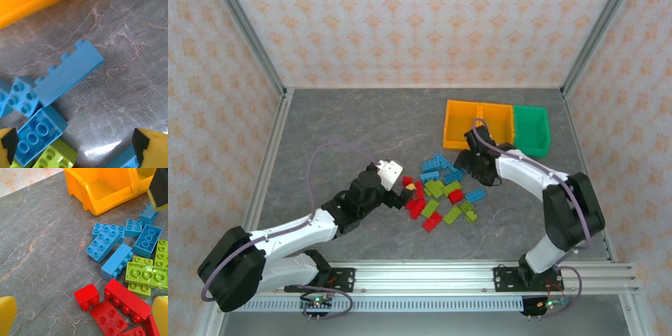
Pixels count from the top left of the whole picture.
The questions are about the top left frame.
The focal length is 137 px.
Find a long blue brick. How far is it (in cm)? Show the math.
Location: (68, 75)
Edges: (37, 97), (94, 47)
Size in the image = √((94 − 37)² + (97 − 47)²) = 76 px
Actual size ≈ 6.4 cm
Depth = focal length × actual size / size in the image = 137 × 6.4 / 76 = 11.5 cm
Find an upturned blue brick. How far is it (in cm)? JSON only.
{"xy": [39, 134], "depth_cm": 13.4}
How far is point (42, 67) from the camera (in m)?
0.147
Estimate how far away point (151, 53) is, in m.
0.119
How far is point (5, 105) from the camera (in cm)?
14.5
